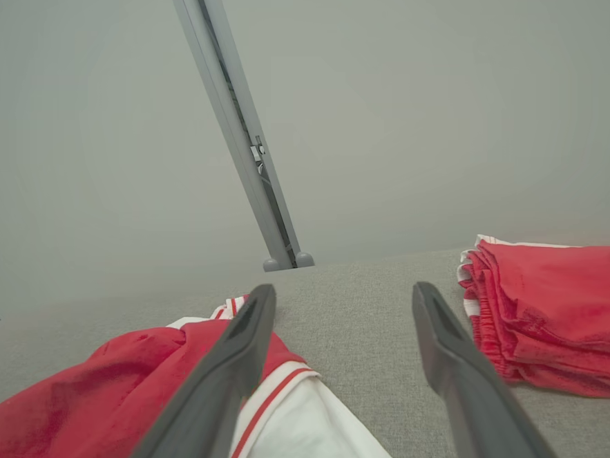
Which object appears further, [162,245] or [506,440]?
[162,245]

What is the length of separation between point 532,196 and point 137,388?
0.66 meters

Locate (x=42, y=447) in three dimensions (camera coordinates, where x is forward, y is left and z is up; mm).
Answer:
(221, 166, -138)

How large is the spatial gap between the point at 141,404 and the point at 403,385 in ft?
0.53

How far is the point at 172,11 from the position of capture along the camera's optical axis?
57.8 centimetres

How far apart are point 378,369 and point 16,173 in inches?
35.53

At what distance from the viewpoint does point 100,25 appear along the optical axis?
1.990ft

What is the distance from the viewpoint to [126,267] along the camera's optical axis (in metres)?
0.87

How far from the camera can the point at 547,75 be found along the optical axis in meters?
0.50

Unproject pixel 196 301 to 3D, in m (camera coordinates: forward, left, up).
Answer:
(0.434, 0.133, -0.090)

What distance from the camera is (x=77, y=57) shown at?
64.1cm

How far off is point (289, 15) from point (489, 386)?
0.62 m

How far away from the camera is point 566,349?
18.6 centimetres

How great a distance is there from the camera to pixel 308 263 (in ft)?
2.50

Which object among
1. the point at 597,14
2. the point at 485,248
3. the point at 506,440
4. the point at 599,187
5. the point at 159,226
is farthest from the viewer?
the point at 159,226

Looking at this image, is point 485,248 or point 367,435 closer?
point 367,435

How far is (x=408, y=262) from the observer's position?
39.0 centimetres
